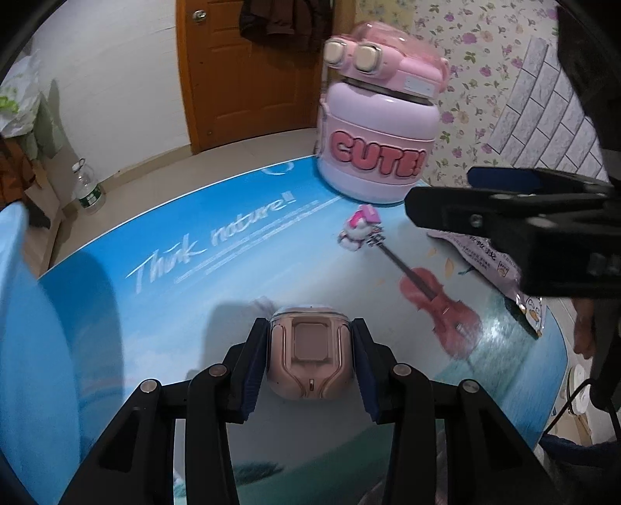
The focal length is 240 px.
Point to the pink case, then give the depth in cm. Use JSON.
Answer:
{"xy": [309, 355], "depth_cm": 9.6}

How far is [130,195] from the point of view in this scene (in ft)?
3.337

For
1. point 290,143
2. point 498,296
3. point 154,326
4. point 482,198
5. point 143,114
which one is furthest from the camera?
point 290,143

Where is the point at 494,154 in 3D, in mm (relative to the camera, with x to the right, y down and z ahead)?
(753, -445, 677)

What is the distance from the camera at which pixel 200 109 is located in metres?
1.055

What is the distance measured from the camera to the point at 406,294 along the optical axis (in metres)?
0.151

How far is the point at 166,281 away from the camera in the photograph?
0.144 meters

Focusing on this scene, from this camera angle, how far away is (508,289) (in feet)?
0.494

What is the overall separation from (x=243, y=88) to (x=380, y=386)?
1.529 metres

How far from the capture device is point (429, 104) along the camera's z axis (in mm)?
140

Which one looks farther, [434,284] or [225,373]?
[434,284]

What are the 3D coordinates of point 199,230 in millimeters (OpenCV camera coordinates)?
(-89, -26, 175)

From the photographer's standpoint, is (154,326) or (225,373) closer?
(225,373)

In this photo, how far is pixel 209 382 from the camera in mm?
66

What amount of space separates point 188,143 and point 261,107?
1.659 feet

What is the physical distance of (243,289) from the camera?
14.6 centimetres

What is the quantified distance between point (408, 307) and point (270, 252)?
0.102 m

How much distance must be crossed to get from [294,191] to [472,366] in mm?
202
